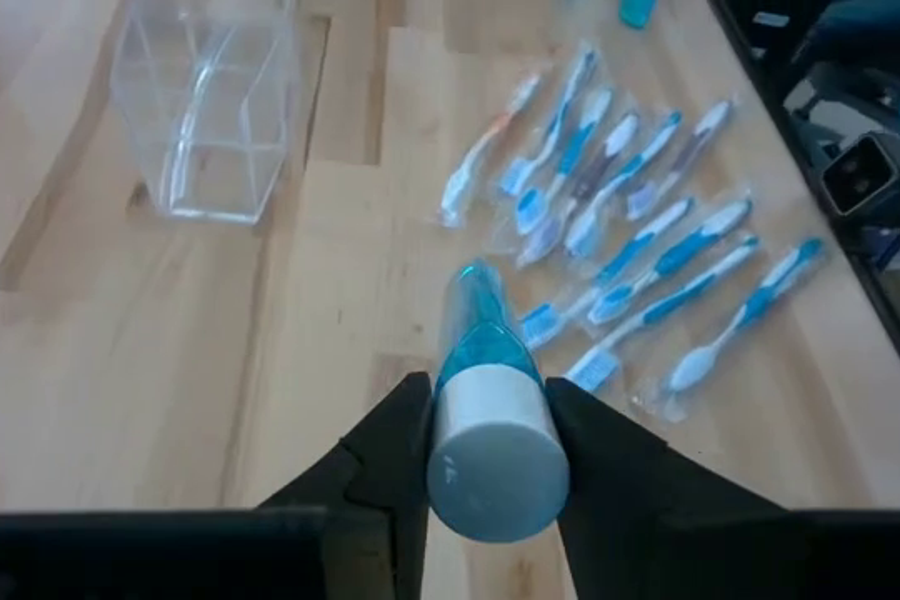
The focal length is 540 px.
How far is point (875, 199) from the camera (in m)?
0.359
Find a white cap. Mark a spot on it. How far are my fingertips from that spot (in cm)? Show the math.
Where the fingertips would meet: pixel (486, 400), depth ≈ 11.0 cm
White cap: pixel (495, 464), depth ≈ 8.0 cm
Forward = object depth − fingertip depth = 8.0 − 11.0 = -3.0 cm
Right of the fingertips ≈ -0.1 cm
Down from the fingertips ≈ 0.4 cm
Straight-line distance = √(forward² + right² + down²) = √((-3.0)² + (-0.1)² + 0.4²) = 3.0 cm
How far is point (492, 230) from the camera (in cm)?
33.2
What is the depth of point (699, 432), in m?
0.279
